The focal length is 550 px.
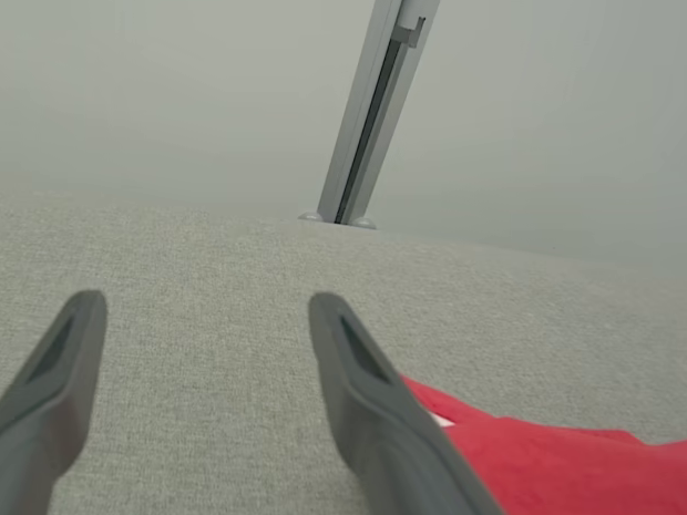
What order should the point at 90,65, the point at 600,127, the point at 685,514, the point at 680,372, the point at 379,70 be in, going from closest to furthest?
the point at 685,514 < the point at 680,372 < the point at 90,65 < the point at 379,70 < the point at 600,127

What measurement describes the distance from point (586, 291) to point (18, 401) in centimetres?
42.8

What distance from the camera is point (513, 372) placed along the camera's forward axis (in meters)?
0.31

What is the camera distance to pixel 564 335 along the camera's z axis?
36.6cm

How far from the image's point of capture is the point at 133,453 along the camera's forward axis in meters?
0.20

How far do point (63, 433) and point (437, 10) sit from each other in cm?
69.6

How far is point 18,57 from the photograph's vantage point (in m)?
0.57

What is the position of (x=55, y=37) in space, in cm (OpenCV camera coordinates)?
(-32.9, -26.0, 57.6)

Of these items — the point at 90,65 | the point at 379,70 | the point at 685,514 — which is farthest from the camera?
the point at 379,70

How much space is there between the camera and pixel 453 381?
0.29 meters

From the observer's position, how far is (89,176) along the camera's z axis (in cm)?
66.1

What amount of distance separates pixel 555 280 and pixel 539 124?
397 mm

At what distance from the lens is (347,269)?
1.221ft

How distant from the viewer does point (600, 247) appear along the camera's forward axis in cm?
89.1

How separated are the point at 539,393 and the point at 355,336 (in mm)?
238

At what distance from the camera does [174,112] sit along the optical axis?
2.140 feet

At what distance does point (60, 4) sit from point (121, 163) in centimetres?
19.6

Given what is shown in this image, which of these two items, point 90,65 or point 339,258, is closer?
point 339,258

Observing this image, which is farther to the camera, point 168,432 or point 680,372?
point 680,372

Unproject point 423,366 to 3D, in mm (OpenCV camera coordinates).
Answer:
(41, 56, 297)

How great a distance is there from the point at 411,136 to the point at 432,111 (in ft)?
0.13

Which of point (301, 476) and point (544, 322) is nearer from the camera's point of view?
point (301, 476)

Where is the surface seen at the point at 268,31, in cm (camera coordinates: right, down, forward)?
(-8.7, -26.7, 63.4)
